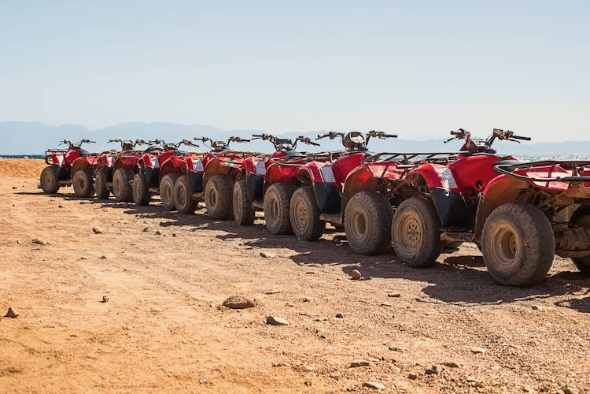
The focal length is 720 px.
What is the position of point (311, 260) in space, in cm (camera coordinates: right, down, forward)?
(21, 79, 898)

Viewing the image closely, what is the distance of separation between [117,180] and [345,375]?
49.9 ft

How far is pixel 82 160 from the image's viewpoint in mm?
21156

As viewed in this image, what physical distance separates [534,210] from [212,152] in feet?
30.5

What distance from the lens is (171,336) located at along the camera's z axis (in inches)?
203

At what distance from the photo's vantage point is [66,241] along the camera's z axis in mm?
10664

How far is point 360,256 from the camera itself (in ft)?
30.6

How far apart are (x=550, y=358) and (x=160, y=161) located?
44.4 feet

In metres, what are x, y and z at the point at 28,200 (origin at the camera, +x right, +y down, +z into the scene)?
(-7.16, 0.10, 19.31)

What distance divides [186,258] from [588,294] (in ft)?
15.6

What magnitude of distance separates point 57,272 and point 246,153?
712 cm

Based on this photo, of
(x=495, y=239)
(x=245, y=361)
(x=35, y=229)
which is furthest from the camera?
(x=35, y=229)

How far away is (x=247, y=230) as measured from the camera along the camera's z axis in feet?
40.9

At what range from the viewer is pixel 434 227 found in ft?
26.6

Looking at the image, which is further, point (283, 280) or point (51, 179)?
point (51, 179)

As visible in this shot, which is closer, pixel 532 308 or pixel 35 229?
pixel 532 308

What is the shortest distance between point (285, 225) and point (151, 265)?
3383mm

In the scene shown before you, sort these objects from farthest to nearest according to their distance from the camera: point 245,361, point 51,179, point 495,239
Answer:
1. point 51,179
2. point 495,239
3. point 245,361

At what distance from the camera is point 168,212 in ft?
52.1

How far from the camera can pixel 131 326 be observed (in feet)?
17.9

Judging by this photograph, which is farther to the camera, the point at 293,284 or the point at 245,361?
the point at 293,284

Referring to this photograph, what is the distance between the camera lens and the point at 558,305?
6168mm

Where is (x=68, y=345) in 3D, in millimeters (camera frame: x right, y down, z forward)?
(-1548, 1012, 4902)
